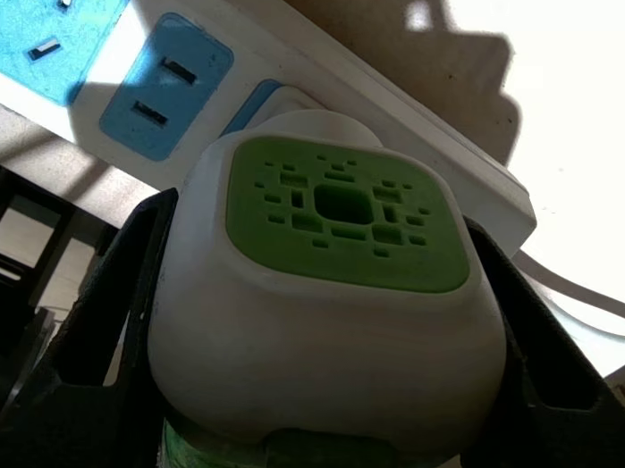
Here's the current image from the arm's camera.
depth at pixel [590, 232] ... 8.3 in.
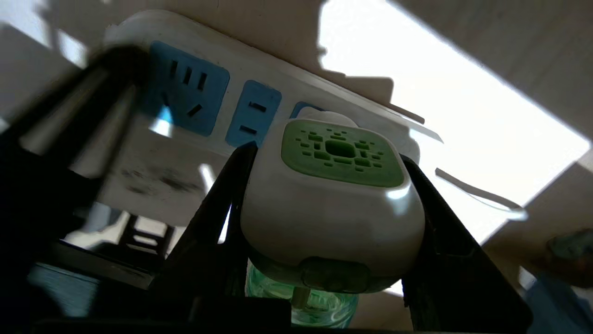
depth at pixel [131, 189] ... 7.6 in.
